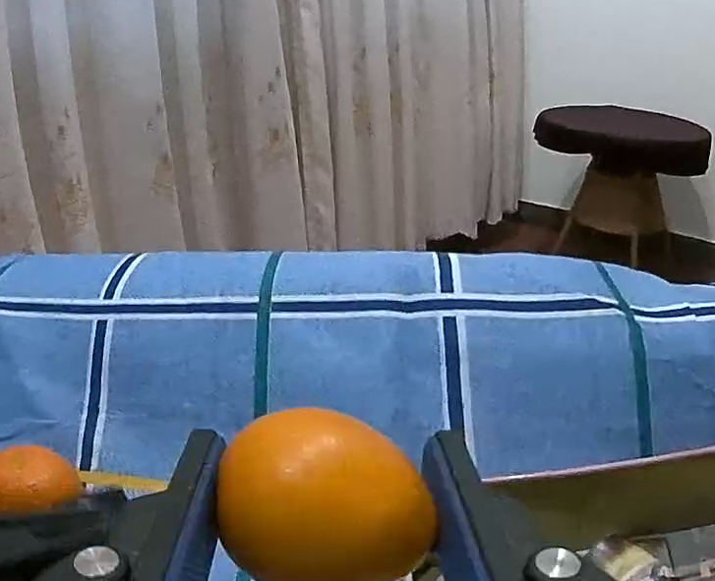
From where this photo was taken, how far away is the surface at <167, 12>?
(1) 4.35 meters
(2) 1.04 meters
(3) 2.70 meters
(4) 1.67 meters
2
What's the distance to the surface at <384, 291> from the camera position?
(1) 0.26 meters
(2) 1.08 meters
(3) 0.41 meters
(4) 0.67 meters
1
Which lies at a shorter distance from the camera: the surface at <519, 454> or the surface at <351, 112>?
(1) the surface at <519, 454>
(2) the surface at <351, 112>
1
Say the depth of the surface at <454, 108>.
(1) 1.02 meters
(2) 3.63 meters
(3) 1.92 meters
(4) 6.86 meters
3
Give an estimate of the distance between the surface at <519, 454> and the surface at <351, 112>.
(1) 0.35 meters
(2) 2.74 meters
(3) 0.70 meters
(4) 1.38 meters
4
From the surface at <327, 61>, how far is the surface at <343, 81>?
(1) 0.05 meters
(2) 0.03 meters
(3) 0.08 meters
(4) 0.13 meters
3
